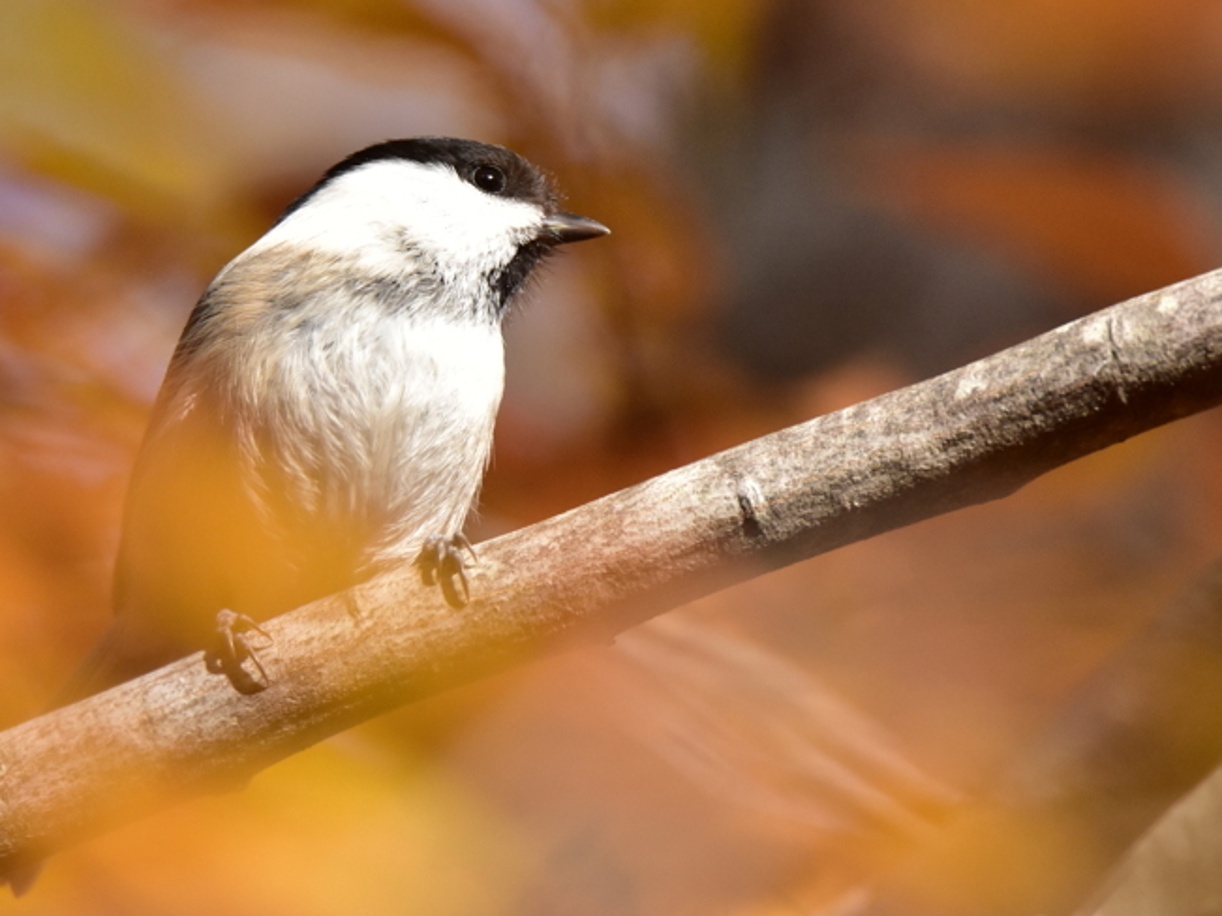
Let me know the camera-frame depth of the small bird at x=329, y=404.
0.182 m
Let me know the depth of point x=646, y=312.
0.210 m
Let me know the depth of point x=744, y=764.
0.163 m
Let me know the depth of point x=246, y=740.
0.137 m
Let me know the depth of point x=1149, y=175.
0.212 m
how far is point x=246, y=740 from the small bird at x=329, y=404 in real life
0.053 m
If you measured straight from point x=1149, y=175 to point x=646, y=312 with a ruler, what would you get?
0.070 m
